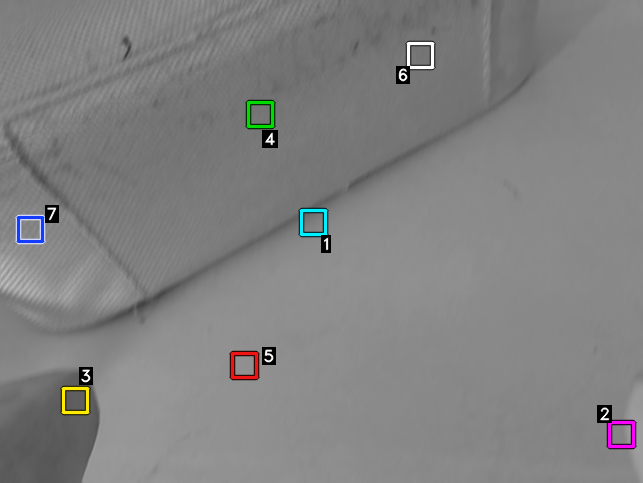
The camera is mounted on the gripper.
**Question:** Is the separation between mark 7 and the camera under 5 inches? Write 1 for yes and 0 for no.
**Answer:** 0

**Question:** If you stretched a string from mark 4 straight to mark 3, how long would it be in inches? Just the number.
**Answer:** 4.4

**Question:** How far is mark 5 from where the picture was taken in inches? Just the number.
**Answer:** 7.2

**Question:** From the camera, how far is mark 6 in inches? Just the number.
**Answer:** 7.6

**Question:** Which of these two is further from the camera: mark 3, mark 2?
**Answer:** mark 2

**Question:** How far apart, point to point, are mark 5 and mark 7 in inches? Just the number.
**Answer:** 3.1

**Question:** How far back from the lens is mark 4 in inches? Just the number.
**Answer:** 7.0

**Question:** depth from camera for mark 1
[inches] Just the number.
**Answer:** 8.3

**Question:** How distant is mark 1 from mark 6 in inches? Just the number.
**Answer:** 3.0

